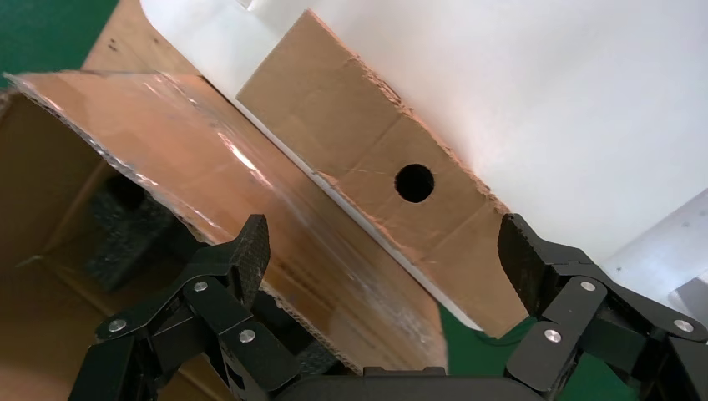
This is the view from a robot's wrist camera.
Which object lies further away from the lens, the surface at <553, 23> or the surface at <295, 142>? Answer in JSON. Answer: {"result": "surface at <553, 23>"}
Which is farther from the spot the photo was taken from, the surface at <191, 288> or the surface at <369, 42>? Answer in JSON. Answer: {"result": "surface at <369, 42>"}
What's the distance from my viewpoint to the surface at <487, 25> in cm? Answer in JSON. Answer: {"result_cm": 36.3}
